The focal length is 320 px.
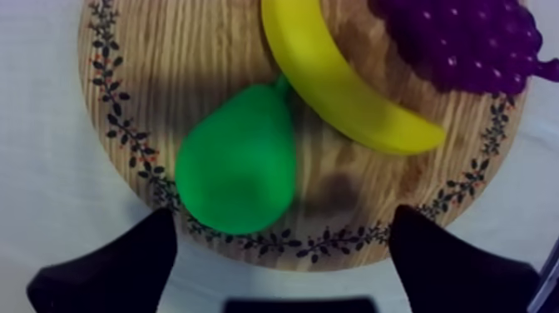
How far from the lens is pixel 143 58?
7.51 inches

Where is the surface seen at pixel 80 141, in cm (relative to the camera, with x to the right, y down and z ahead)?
(-15.3, -1.4, 21.4)

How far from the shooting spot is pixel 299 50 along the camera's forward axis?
0.531 feet

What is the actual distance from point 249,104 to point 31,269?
30.5cm

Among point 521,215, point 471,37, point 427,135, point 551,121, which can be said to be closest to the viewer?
point 471,37

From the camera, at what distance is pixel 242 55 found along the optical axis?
0.198 meters

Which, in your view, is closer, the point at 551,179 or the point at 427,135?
the point at 427,135

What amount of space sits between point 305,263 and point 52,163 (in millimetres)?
222

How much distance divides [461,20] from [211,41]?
0.503ft

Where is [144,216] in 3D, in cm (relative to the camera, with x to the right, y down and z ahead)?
(-10.5, 4.5, 23.3)

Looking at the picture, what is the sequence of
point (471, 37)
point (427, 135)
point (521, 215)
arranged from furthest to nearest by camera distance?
point (521, 215) > point (427, 135) > point (471, 37)

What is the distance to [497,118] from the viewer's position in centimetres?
20.3

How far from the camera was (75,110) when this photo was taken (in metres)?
0.207

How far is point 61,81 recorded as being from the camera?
199 mm

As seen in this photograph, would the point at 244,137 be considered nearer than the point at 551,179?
Yes

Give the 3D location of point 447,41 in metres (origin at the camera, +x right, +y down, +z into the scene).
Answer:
(0.098, -0.068, 0.159)

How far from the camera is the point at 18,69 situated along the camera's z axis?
0.194m

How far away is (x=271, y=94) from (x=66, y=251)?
0.242 metres

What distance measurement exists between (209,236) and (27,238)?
20.6 cm

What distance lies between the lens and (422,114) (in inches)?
8.32

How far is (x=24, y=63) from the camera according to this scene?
0.193 m

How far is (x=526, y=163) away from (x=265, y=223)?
23.8 centimetres

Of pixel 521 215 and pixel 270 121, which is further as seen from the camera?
pixel 521 215
